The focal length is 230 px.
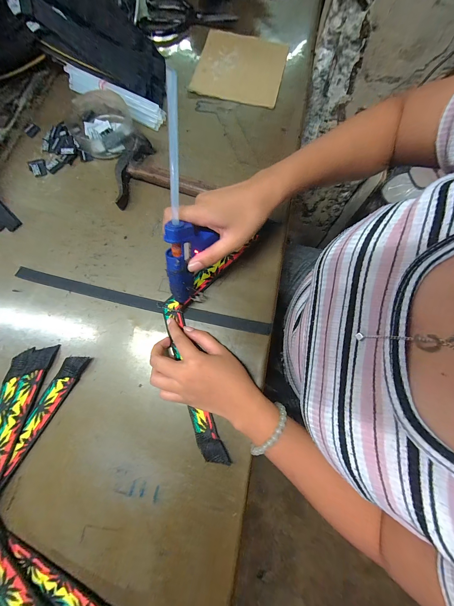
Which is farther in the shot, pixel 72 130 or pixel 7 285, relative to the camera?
pixel 72 130

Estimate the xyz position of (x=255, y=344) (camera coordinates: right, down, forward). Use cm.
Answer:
(3.8, 5.6, 32.0)

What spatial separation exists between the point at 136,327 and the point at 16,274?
7.69 inches

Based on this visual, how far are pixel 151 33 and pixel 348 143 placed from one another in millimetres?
495

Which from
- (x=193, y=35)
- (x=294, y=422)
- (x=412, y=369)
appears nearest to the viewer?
(x=412, y=369)

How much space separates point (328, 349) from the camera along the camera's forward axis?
0.679ft

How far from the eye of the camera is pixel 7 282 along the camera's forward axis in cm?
33.9

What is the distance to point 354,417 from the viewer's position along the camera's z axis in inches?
6.81

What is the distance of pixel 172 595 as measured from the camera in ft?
0.85

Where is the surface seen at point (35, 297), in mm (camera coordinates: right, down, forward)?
(-274, -8, 336)

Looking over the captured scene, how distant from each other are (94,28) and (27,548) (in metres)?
0.75

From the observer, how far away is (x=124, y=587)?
0.842 ft

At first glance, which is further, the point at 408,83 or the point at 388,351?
the point at 408,83

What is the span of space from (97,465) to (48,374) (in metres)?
0.13

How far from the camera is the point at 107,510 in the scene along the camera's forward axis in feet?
0.90

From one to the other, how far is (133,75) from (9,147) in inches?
9.47

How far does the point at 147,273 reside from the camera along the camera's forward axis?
0.34 m

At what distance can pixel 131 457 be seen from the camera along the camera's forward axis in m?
0.29

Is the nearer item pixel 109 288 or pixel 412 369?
pixel 412 369

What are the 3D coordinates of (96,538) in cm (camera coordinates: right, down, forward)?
(-14.8, 26.7, 26.6)

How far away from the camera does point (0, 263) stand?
34.4cm

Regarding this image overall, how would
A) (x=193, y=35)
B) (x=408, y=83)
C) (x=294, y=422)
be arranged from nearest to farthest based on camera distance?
1. (x=294, y=422)
2. (x=408, y=83)
3. (x=193, y=35)

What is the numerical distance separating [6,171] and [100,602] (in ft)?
1.95
